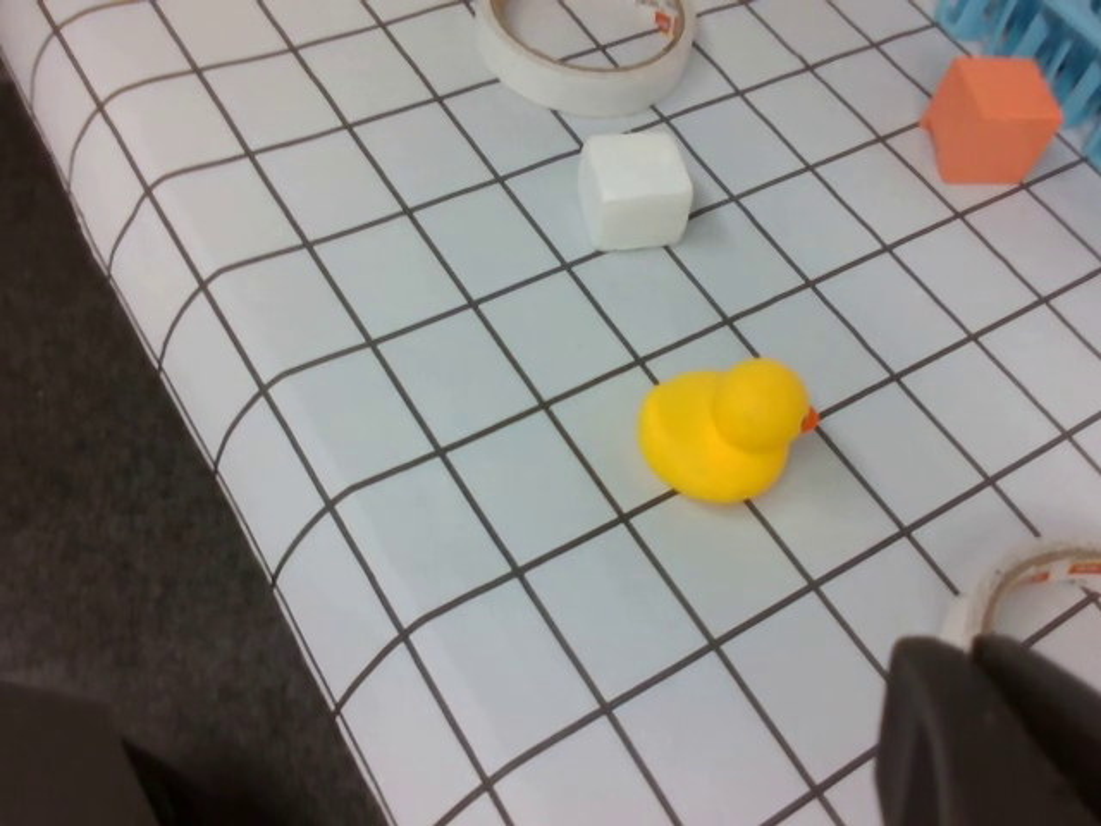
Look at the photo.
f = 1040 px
How wide should I open the fingers to get around the yellow duck?
approx. 5.5 centimeters
